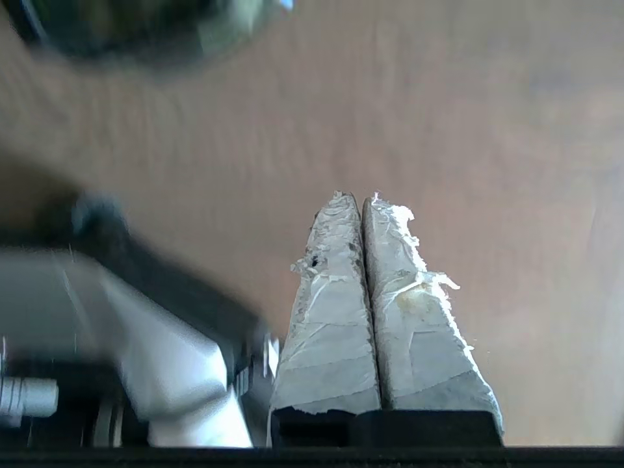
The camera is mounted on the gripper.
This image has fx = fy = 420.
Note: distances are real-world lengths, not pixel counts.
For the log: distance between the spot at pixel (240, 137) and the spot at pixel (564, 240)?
It's about 46.3 cm.
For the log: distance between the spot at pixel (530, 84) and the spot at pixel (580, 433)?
It's about 57.0 cm.
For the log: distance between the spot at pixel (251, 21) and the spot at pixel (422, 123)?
It's about 23.8 cm.
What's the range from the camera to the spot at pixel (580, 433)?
The depth is 67.8 cm.
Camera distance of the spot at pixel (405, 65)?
The depth is 51.8 cm.
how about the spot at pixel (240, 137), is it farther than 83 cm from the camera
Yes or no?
no
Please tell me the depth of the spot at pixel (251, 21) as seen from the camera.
I'd estimate 45.2 cm.
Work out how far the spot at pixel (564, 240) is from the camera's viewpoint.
Looks like 56.8 cm.
